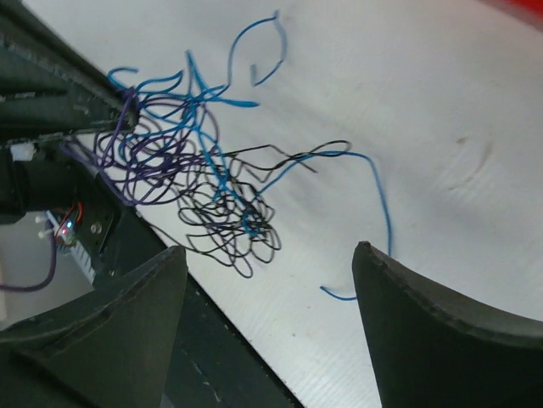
Q1. Tell me how far into the scene pixel (40, 176) sits, measured from the camera. Report lengths in cm. Round it.
A1. approx. 42 centimeters

Q2. What depth would a depth sensor at the camera report for pixel (525, 96)? Report lengths in cm. Round it.
A2. approx. 20 centimeters

Q3. How far is pixel (354, 33) from pixel (150, 208)? Report lengths in cm. Round it.
A3. approx. 26 centimeters

